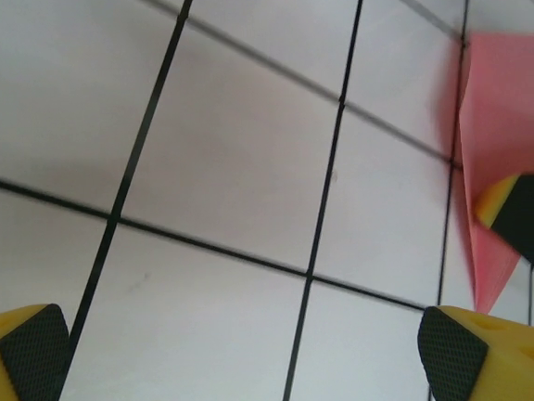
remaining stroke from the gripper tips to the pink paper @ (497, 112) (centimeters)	20.6
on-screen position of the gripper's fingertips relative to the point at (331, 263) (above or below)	below
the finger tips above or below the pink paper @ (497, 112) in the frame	below
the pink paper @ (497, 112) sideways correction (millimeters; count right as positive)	195
